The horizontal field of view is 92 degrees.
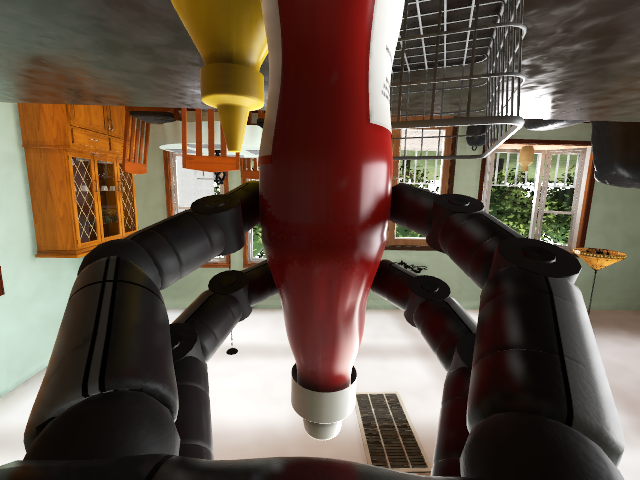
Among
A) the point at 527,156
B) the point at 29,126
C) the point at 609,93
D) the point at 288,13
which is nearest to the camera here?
the point at 288,13

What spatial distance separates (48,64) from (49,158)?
10.572 ft

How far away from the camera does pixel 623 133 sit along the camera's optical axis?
1.981 metres

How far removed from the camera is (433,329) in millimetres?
109

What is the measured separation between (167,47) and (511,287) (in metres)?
0.566

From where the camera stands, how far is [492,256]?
81 mm

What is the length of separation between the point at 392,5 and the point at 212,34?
0.311 feet

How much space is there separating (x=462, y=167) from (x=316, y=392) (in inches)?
202.36

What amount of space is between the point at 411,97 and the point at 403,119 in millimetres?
4208

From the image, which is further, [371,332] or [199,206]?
[371,332]

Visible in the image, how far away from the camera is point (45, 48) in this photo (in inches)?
18.74

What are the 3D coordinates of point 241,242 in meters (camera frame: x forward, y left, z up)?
(0.108, 0.027, -0.001)

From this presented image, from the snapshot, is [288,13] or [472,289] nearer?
[288,13]

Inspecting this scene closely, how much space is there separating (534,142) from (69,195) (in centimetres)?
594.9

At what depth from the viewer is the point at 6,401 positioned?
2702mm

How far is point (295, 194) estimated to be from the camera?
93 millimetres

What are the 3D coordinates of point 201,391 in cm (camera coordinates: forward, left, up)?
(8.8, 3.4, -4.3)

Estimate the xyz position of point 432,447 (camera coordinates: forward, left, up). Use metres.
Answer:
(2.309, -0.839, -1.548)

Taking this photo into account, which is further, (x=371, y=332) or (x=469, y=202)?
(x=371, y=332)

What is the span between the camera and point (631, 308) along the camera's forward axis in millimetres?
5147

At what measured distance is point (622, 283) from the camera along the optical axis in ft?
16.624

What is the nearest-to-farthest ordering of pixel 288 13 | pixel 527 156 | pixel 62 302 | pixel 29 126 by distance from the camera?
pixel 288 13
pixel 29 126
pixel 62 302
pixel 527 156

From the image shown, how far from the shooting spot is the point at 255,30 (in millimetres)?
152
